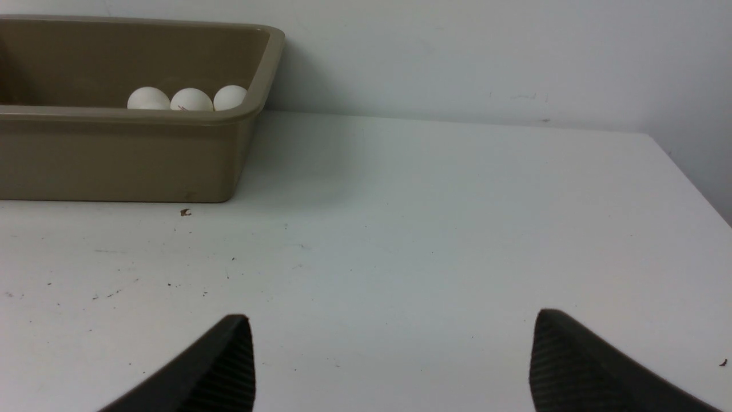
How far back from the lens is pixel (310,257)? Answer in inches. Around 15.1 inches.
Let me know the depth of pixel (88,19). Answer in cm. Around 50.7 centimeters.
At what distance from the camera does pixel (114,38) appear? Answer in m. Around 0.515 meters.
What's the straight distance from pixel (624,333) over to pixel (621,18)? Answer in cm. Around 35.1 centimeters.
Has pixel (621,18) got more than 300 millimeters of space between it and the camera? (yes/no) Yes.
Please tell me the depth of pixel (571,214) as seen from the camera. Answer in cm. Around 44.6 centimeters.
